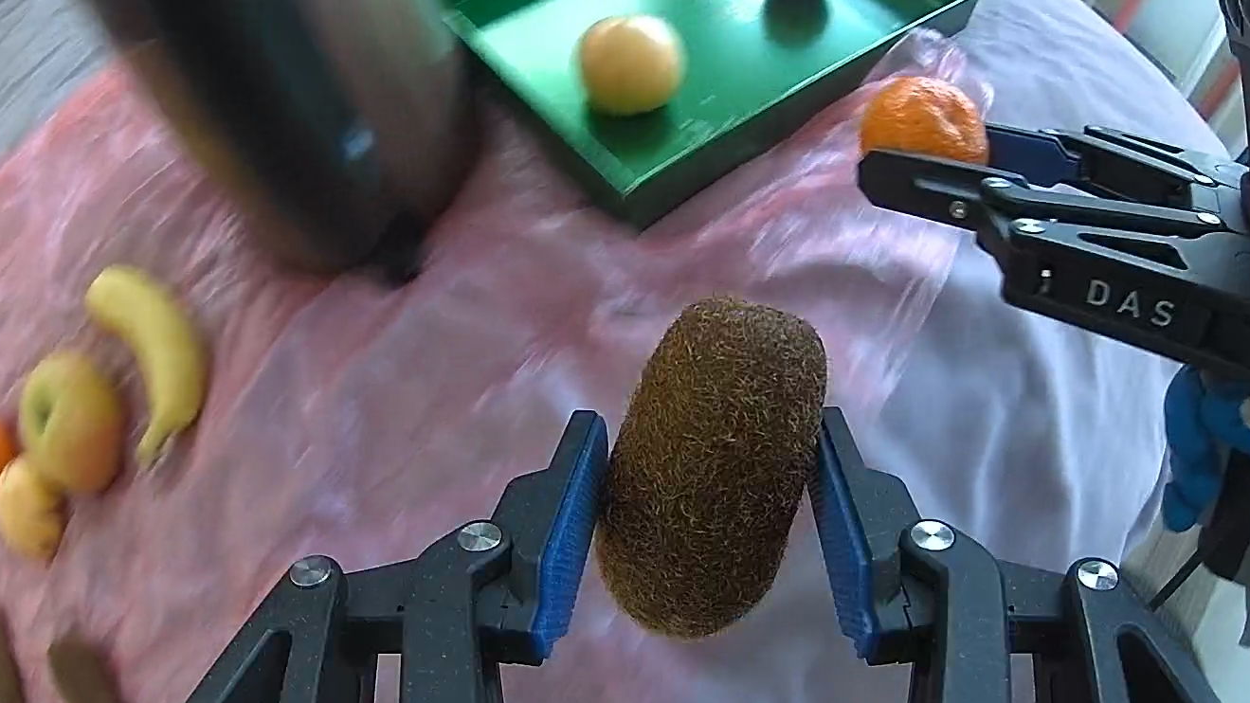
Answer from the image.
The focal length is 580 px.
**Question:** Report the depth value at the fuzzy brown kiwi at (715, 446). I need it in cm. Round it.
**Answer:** 9 cm.

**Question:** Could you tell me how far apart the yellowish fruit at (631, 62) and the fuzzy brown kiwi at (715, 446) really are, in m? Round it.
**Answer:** 0.21 m.

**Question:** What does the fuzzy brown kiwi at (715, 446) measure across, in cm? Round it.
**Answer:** 3 cm.

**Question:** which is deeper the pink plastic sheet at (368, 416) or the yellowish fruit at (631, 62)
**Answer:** The yellowish fruit.

